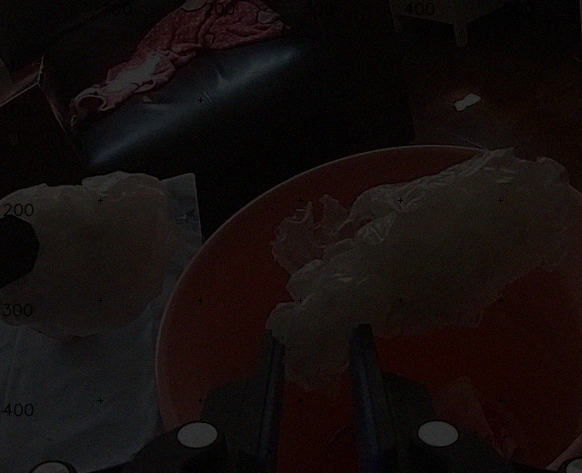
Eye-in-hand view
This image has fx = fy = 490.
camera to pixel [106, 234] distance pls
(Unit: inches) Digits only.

5.6

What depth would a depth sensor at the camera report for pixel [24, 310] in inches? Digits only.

5.4

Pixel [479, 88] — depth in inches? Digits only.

52.7

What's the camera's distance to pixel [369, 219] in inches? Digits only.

5.5

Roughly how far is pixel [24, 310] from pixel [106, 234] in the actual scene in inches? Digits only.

1.5

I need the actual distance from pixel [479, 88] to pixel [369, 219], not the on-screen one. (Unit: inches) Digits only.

54.6

